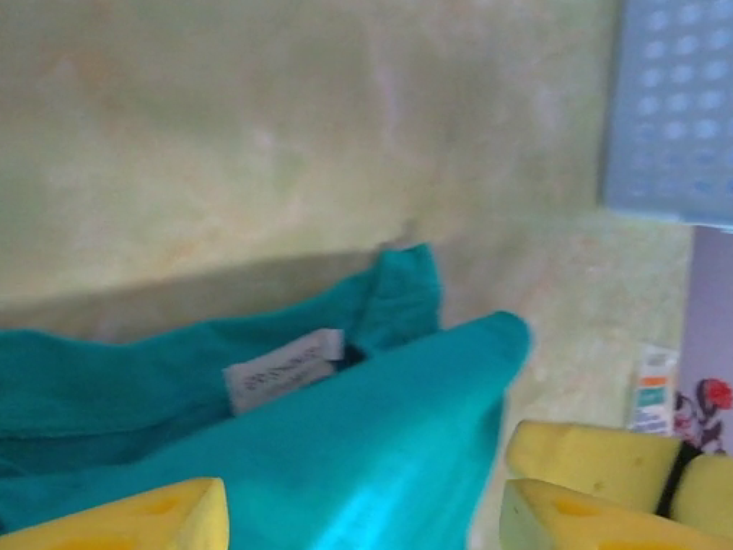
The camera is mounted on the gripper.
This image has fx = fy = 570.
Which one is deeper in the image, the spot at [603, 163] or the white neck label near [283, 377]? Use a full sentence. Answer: Comparing the white neck label near [283, 377] with the spot at [603, 163], the object at greater depth is the spot at [603, 163].
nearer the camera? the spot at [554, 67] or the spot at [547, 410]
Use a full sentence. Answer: Of the spot at [554, 67] and the spot at [547, 410], the lower depth value goes to the spot at [554, 67].
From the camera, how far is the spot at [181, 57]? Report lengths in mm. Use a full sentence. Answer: The spot at [181, 57] is at a depth of 144 mm.
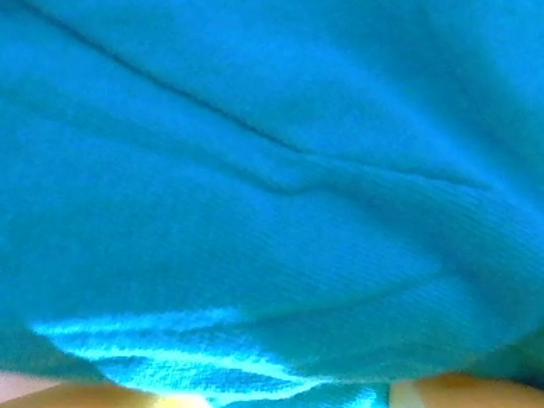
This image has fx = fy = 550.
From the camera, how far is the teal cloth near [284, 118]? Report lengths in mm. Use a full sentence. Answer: The teal cloth near [284, 118] is at a depth of 70 mm.
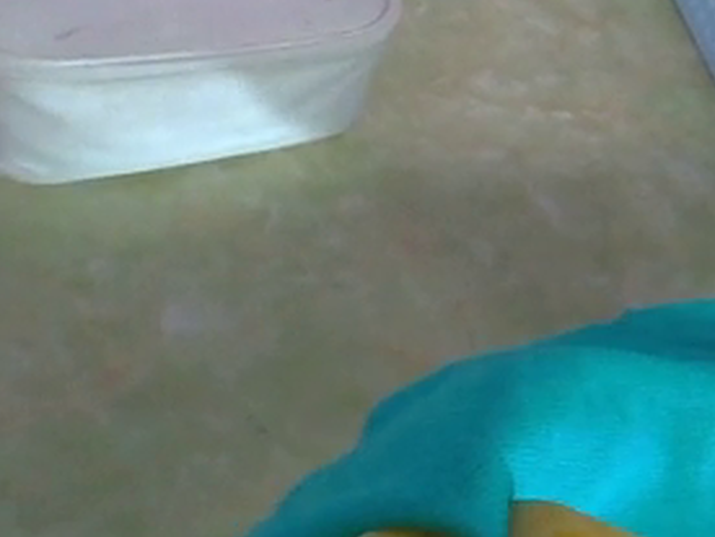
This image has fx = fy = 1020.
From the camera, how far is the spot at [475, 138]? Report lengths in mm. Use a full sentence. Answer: The spot at [475, 138] is at a depth of 622 mm.
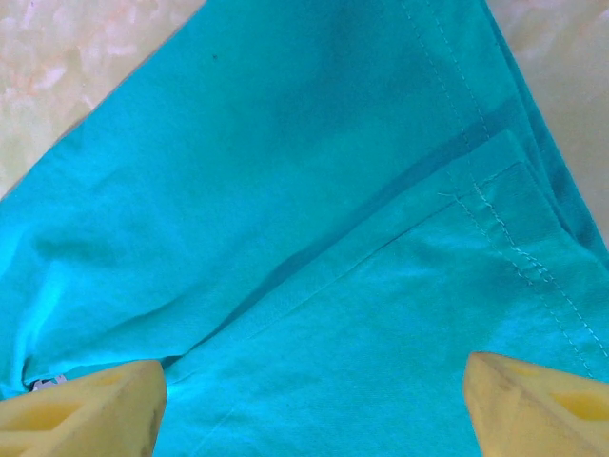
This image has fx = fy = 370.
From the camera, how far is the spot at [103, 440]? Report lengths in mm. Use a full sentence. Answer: The spot at [103, 440] is at a depth of 69 mm.
